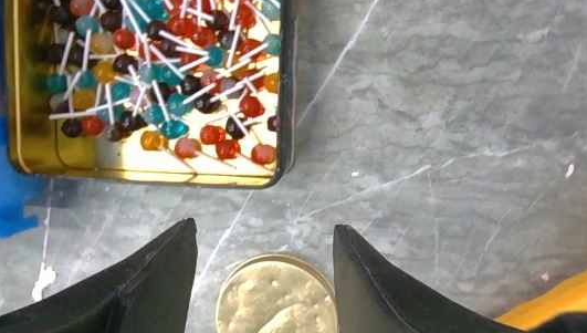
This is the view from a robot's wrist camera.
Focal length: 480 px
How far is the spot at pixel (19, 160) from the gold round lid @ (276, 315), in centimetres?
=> The distance is about 19.1 cm.
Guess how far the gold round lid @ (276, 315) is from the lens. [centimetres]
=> Estimated at 31.7 cm.
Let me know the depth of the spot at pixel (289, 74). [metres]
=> It's 0.279 m away.
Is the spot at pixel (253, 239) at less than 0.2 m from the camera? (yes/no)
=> No
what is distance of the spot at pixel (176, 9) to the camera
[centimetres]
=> I'd estimate 30.2 cm.
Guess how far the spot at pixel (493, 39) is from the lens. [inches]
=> About 11.5 in from the camera.
